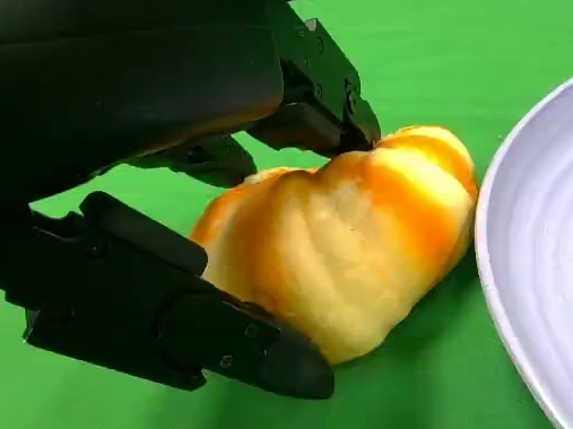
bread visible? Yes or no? Yes
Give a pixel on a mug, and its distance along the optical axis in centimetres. No mug in this image
